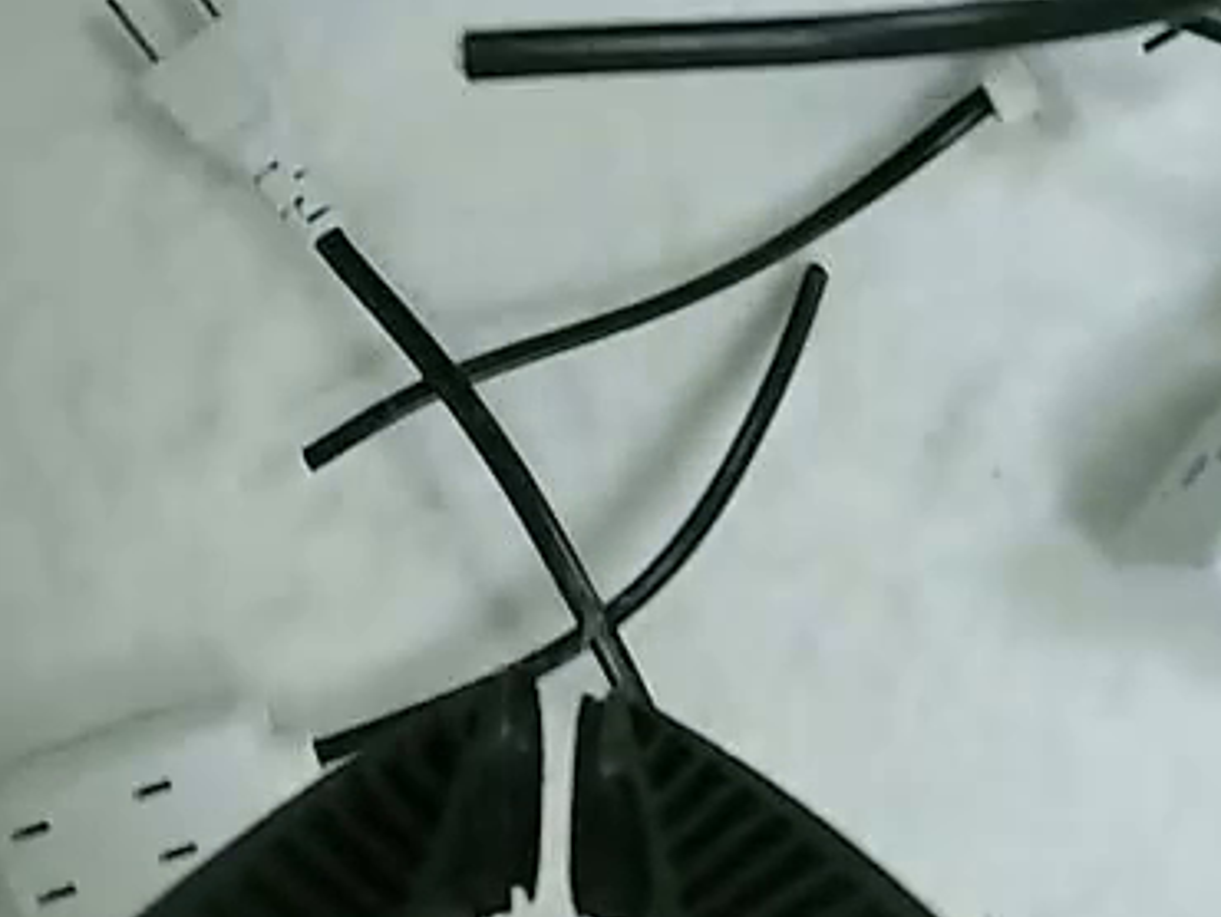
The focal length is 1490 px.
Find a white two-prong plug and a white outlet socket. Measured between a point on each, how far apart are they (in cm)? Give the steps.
White two-prong plug: at (212, 57), depth ≈ 26.2 cm
White outlet socket: at (117, 832), depth ≈ 26.5 cm
Gap in the image plane ≈ 13.7 cm
Depth gap = 26.5 - 26.2 = 0.3 cm
Total distance = sqrt(gap in the image plane^2 + depth gap^2) = sqrt(13.7^2 + 0.3^2) = 13.7 cm
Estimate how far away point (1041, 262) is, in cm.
26.2
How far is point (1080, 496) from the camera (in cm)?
26.5
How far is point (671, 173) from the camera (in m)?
0.262
